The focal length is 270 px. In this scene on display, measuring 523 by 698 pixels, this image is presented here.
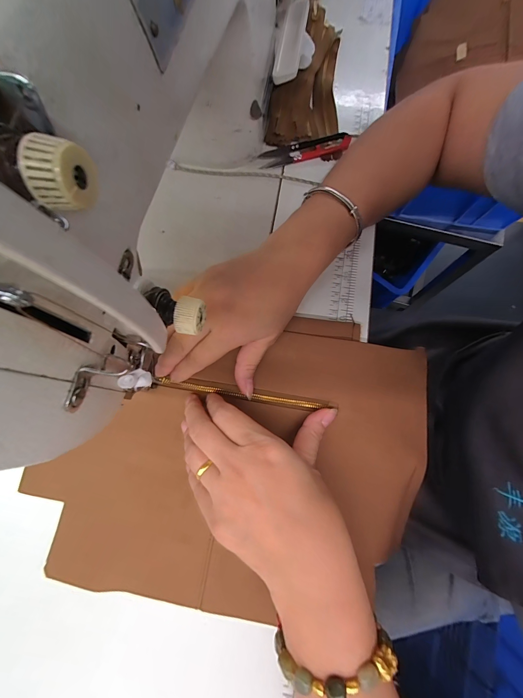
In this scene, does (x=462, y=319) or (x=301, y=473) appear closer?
(x=301, y=473)

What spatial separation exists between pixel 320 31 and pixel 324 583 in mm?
580

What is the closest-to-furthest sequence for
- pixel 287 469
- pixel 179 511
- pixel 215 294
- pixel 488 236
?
pixel 287 469 < pixel 215 294 < pixel 179 511 < pixel 488 236

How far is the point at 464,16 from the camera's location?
1.498 ft

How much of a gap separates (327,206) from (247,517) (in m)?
0.24

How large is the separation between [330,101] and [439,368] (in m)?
0.37

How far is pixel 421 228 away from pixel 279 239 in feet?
1.75

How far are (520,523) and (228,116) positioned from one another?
0.42 metres

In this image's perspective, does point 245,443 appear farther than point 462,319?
No

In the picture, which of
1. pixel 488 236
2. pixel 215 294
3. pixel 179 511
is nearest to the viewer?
pixel 215 294

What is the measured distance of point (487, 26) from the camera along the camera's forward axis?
1.630 feet

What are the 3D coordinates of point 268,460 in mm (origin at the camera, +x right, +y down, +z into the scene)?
(4, 76, 188)

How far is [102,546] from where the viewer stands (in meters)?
0.23

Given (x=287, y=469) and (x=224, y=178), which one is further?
(x=224, y=178)

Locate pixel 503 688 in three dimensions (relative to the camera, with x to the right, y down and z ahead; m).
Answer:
(0.397, 0.558, 0.451)

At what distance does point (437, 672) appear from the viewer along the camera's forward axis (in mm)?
555

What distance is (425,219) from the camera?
0.60m

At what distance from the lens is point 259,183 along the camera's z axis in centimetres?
32.0

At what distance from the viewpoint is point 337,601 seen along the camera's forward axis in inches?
6.20

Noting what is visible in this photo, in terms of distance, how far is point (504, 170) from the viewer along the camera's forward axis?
21.5 cm

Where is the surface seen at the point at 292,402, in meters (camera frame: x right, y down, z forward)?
(0.029, 0.050, 0.255)

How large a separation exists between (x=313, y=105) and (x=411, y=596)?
60.8cm

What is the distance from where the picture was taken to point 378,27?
0.38m
